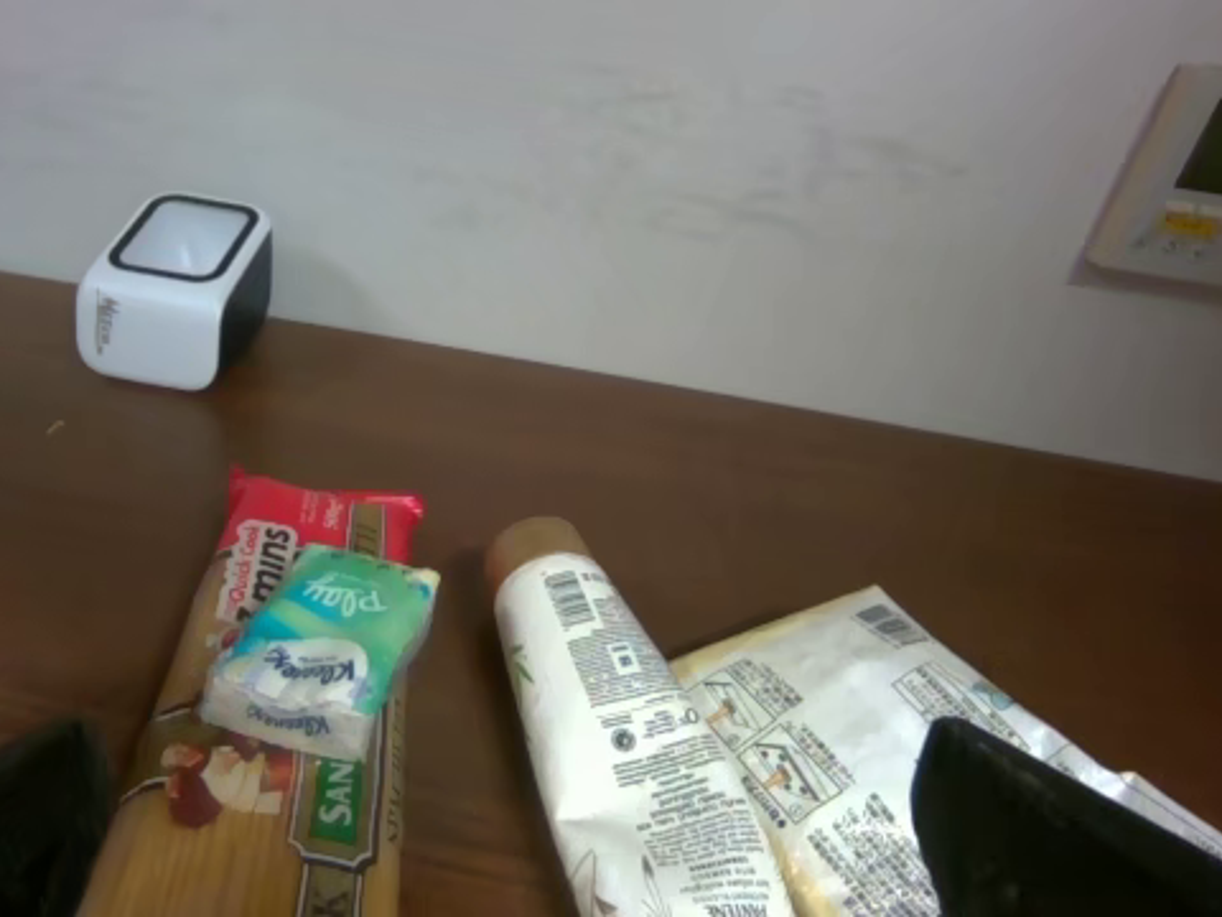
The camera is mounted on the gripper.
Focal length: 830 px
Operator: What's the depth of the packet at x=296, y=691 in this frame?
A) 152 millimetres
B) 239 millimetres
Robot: B) 239 millimetres
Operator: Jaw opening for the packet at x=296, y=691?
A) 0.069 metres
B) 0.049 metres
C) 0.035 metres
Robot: B) 0.049 metres
